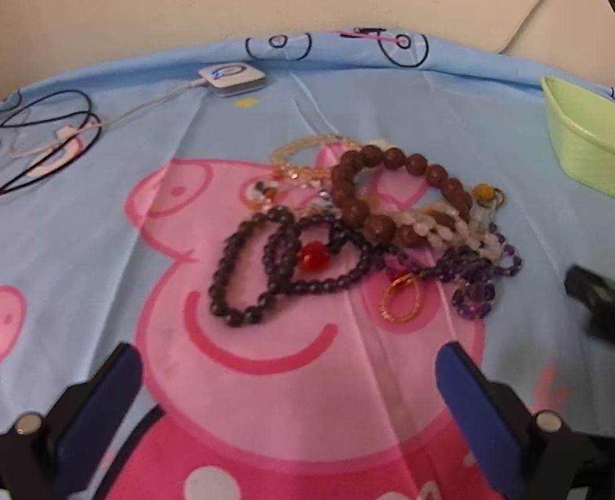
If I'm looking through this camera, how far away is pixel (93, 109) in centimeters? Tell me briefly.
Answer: It's 36.3 centimeters away.
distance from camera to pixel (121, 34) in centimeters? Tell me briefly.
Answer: Somewhere near 37.9 centimeters.
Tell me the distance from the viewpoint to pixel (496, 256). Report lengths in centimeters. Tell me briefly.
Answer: It's roughly 19.4 centimeters from the lens.
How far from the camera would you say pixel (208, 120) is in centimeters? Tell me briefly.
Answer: Close to 31.6 centimeters.
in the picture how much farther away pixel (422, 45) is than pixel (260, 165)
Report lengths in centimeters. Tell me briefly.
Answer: The gap is 13.0 centimeters.
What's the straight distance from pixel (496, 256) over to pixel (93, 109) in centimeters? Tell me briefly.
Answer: About 45.1 centimeters, straight-line.
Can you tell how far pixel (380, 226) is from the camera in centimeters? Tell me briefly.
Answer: About 19.4 centimeters.
